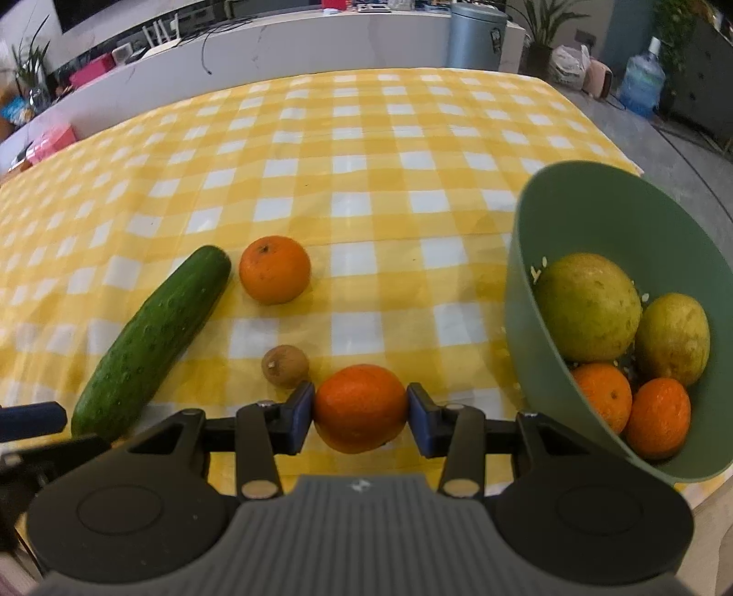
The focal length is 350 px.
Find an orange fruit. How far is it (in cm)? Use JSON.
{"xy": [360, 408], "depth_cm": 12.3}
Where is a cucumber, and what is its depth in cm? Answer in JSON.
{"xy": [128, 375], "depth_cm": 16.0}
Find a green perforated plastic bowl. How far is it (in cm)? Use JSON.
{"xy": [576, 206], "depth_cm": 18.5}
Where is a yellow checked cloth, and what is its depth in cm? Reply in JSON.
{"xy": [398, 176], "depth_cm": 27.9}
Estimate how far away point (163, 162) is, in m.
0.32
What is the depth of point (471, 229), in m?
0.24
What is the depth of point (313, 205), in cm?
26.3
